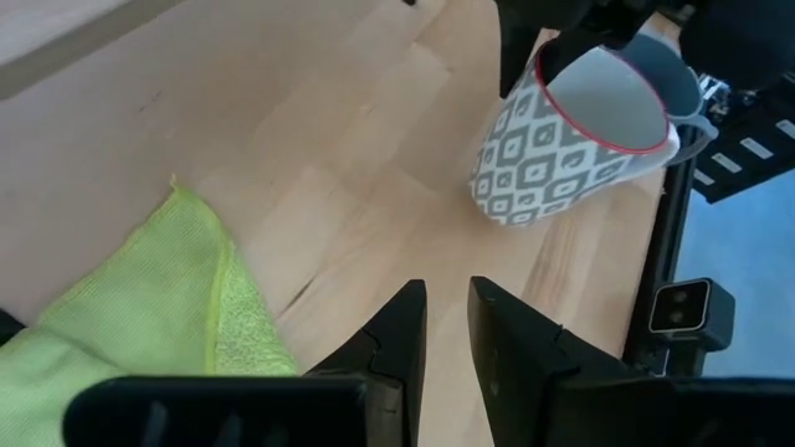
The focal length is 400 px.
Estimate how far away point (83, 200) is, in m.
0.240
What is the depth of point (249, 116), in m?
0.295
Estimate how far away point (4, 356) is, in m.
0.191
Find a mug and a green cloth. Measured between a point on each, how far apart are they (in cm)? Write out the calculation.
Mug: pixel (580, 135), depth ≈ 20.7 cm
Green cloth: pixel (162, 316), depth ≈ 22.7 cm
Offset in the image plane ≈ 24.9 cm
Depth offset = 22.7 - 20.7 = 2.0 cm
Straight-line distance = sqrt(offset in the image plane^2 + depth offset^2) = sqrt(24.9^2 + 2.0^2) = 25.0 cm
